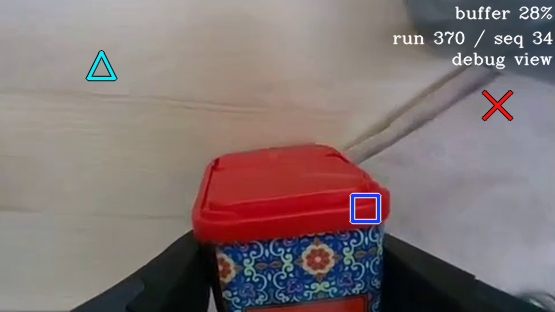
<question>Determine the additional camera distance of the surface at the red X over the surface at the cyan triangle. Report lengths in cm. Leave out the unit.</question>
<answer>2.4</answer>
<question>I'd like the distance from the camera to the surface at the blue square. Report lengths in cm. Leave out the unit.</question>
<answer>8.1</answer>
